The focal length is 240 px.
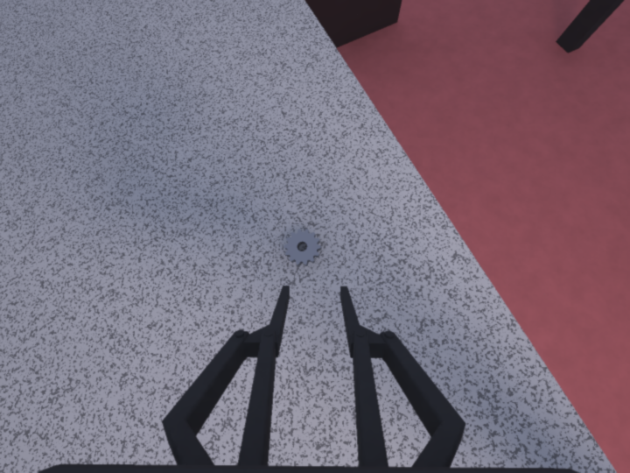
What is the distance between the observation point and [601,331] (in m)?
0.894

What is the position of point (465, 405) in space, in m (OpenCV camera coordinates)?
(0.139, 0.155, 0.220)

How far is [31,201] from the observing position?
0.327 meters

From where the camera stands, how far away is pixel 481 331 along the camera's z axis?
0.235 metres

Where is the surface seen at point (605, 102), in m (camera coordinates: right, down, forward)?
(1.400, -0.644, 1.152)

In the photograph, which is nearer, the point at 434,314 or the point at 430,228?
the point at 434,314

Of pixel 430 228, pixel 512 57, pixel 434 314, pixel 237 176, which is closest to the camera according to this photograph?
pixel 434 314

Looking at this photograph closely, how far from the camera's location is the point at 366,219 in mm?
278

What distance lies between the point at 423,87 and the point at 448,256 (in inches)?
53.94

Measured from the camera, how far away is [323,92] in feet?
1.097

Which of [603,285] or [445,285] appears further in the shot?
[603,285]

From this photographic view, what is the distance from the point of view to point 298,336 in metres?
0.249

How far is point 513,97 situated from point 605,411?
135.9 centimetres

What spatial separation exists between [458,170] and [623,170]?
0.693 m

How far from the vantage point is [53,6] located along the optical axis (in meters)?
0.445

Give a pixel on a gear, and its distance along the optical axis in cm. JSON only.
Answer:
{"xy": [299, 241], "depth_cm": 26.6}

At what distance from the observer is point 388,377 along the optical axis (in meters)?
0.232

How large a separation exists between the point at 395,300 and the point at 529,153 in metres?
1.339
